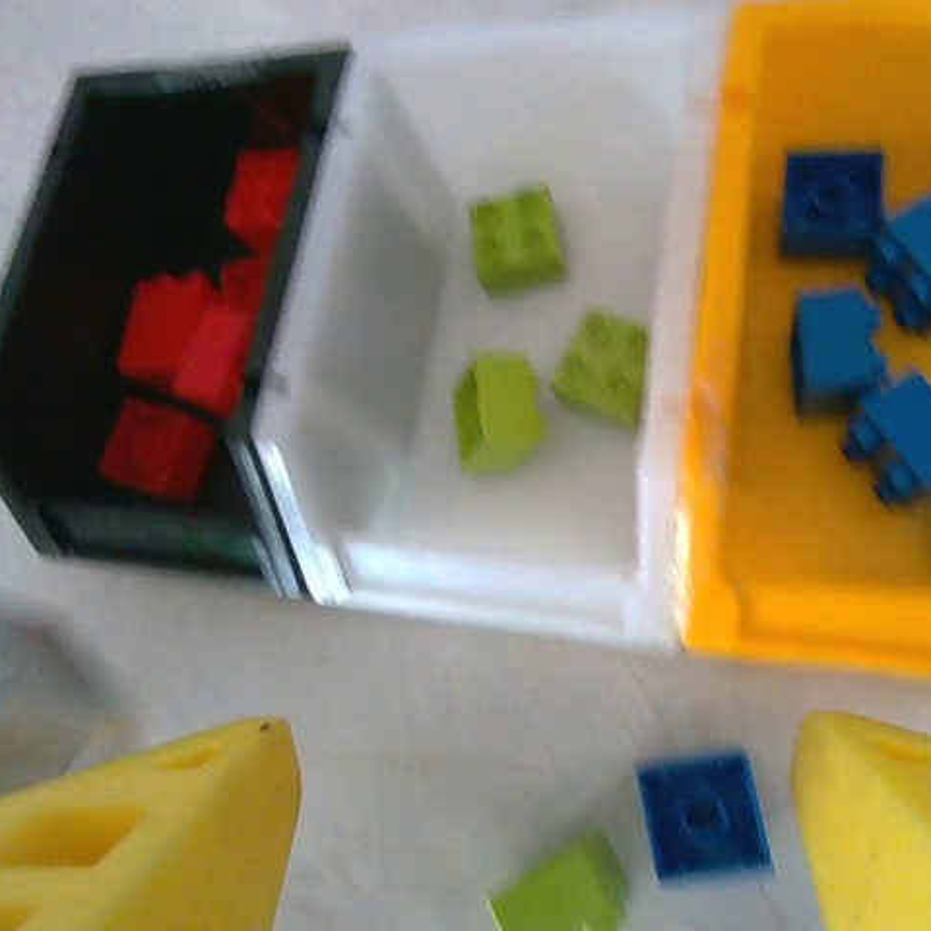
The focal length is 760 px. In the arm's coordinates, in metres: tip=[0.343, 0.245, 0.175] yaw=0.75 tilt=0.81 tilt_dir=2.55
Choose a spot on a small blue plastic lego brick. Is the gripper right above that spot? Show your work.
Small blue plastic lego brick: pixel (701, 805)
Where the gripper would land: (665, 736)
Gap right in the picture ~ 0.011 m
Gap up in the picture ~ -0.018 m
Picture right, in the arm's axes = (cos(yaw), sin(yaw)) = (cos(0.75), sin(0.75)) = (0.732, 0.682)
Picture up, in the arm's axes = (-sin(yaw), cos(yaw)) = (-0.682, 0.732)
Move = gap right * picture right + gap up * picture up = 0.011 * (0.732, 0.682) + (-0.018) * (-0.682, 0.732) = (0.020, -0.006) m
Goal = tip + move = (0.343, 0.245) + (0.020, -0.006) = (0.363, 0.239) m
Length of the move = sqrt(0.020**2 + (-0.006)**2) = 0.021 m
Lined up (within 0.02 m)? 0.021 >= 0.02, so no
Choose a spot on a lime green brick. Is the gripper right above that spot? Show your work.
Lime green brick: pixel (575, 891)
Where the gripper would land: (665, 736)
Gap right in the picture ~ -0.025 m
Gap up in the picture ~ -0.040 m
Picture right, in the arm's axes = (cos(yaw), sin(yaw)) = (cos(0.75), sin(0.75)) = (0.732, 0.682)
Picture up, in the arm's axes = (-sin(yaw), cos(yaw)) = (-0.682, 0.732)
Move = gap right * picture right + gap up * picture up = -0.025 * (0.732, 0.682) + (-0.040) * (-0.682, 0.732) = (0.009, -0.046) m
Goal = tip + move = (0.343, 0.245) + (0.009, -0.046) = (0.352, 0.199) m
Length of the move = sqrt(0.009**2 + (-0.046)**2) = 0.047 m
Lined up (within 0.02 m)? 0.047 >= 0.02, so no
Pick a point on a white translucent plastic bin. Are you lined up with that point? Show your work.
White translucent plastic bin: pixel (598, 107)
Where the gripper would land: (665, 736)
Gap right in the picture ~ -0.003 m
Gap up in the picture ~ 0.196 m
Picture right, in the arm's axes = (cos(yaw), sin(yaw)) = (cos(0.75), sin(0.75)) = (0.732, 0.682)
Picture up, in the arm's axes = (-sin(yaw), cos(yaw)) = (-0.682, 0.732)
Move = gap right * picture right + gap up * picture up = -0.003 * (0.732, 0.682) + 0.196 * (-0.682, 0.732) = (-0.136, 0.141) m
Goal = tip + move = (0.343, 0.245) + (-0.136, 0.141) = (0.207, 0.386) m
Length of the move = sqrt((-0.136)**2 + 0.141**2) = 0.196 m
Lined up (within 0.02 m)? 0.196 >= 0.02, so no
